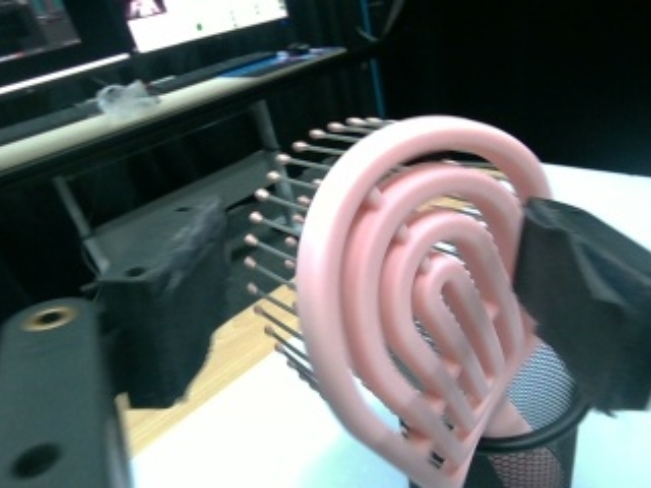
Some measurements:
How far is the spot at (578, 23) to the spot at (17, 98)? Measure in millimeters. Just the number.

1510

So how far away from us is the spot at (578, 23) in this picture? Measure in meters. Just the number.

0.989

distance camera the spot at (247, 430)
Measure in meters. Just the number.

0.313

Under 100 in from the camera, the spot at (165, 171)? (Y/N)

Y

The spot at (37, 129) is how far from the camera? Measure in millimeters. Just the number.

1217

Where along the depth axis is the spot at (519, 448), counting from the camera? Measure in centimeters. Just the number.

15.5

